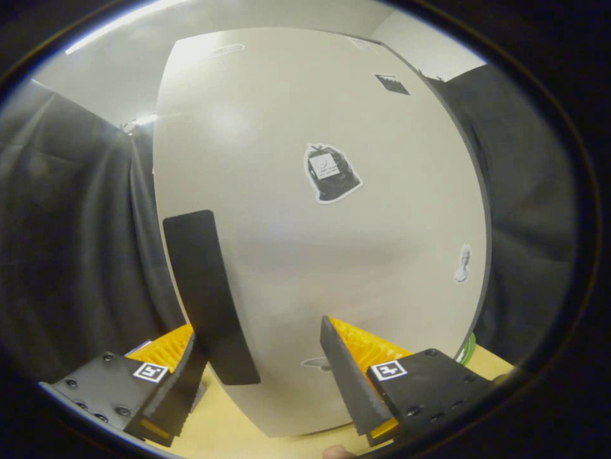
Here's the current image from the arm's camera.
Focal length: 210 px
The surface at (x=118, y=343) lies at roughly 386 millimeters from the camera.
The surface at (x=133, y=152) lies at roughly 659 millimeters from the camera.
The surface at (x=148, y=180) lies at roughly 664 millimeters from the camera.
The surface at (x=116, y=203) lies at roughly 563 millimeters from the camera.
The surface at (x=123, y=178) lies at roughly 606 millimeters from the camera.
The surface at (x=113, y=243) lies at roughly 527 millimeters from the camera.
